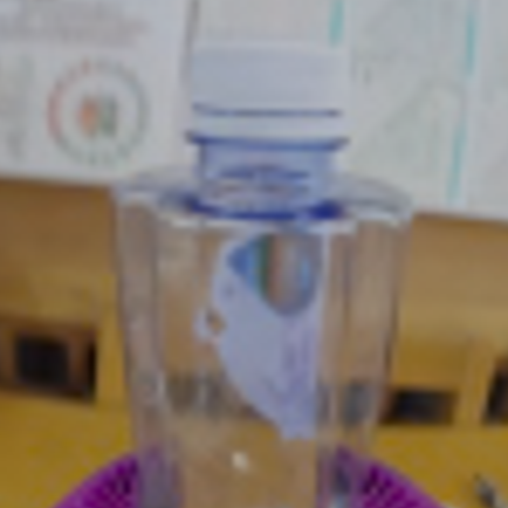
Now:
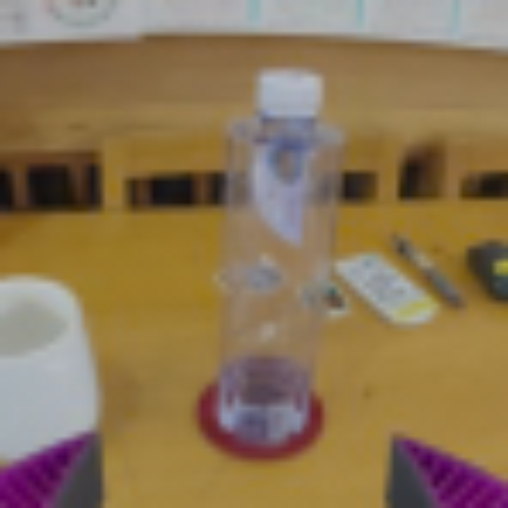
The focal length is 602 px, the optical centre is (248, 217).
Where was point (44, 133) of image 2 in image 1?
[39, 294]
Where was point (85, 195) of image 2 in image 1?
[82, 381]
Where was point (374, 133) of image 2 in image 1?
[459, 338]
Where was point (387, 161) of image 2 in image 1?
[473, 374]
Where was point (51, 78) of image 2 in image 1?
[52, 226]
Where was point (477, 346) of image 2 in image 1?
out of view
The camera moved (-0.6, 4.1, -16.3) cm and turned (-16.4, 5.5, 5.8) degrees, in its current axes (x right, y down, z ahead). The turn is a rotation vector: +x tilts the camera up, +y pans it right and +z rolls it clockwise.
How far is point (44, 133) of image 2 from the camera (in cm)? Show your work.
In image 1: (39, 294)
Lens distortion: too large to triangulate
Estimated depth ≈ 67.7 cm
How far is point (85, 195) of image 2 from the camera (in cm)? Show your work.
In image 1: (82, 381)
Lens distortion: too large to triangulate
Estimated depth ≈ 72.9 cm
